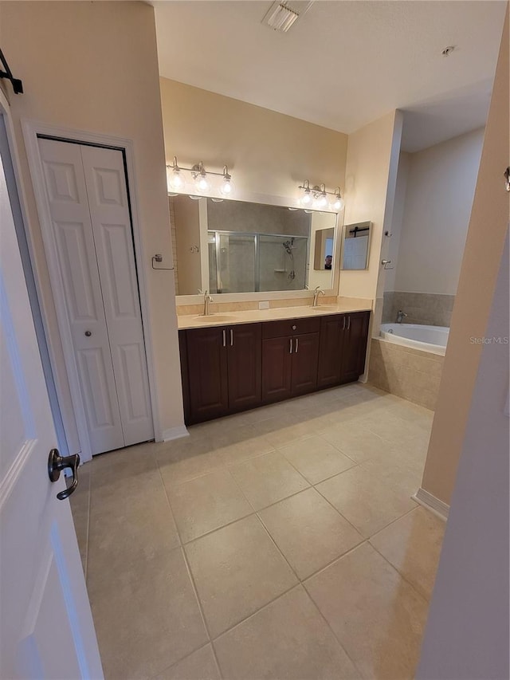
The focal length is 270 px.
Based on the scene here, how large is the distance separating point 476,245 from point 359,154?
2.38 m

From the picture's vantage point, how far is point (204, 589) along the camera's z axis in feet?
3.92

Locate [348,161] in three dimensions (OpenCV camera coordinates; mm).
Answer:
(1080, -2058, 3164)

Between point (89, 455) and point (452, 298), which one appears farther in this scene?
point (452, 298)

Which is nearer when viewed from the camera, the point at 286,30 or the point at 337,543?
the point at 337,543

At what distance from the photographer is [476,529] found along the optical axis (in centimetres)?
65

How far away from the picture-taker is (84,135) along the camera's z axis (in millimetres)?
1605

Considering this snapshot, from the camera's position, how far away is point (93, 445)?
6.55ft

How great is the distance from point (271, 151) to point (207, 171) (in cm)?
74

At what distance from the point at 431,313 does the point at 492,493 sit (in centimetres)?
353

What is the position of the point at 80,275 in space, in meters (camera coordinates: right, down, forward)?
(-1.11, -0.41, 1.75)

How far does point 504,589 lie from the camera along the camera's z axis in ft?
1.97

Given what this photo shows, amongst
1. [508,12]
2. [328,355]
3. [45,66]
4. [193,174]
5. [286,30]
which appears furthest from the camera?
[328,355]

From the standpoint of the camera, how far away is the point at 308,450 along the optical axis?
2.10 meters

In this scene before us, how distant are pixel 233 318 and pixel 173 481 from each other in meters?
1.44

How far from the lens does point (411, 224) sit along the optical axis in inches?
144

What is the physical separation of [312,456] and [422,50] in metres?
2.99

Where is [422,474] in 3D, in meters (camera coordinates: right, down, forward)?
(1.10, 0.88, 1.79)

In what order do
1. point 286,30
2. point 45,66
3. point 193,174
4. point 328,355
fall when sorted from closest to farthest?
point 45,66, point 286,30, point 193,174, point 328,355

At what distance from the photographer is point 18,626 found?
42 cm

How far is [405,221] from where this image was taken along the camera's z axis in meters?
3.72

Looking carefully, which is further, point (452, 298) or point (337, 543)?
point (452, 298)

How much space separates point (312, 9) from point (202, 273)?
188 centimetres
